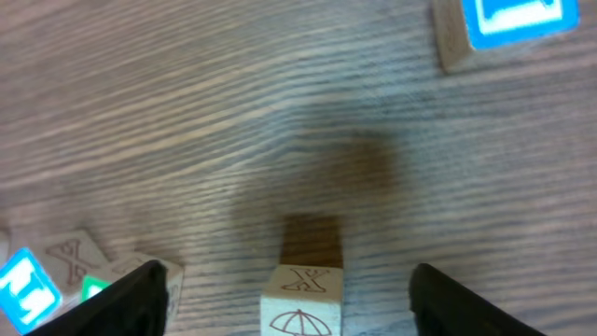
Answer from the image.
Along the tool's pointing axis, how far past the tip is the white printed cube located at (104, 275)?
About 26 mm
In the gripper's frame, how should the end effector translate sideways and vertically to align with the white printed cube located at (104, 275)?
83 mm to the left, 26 mm down
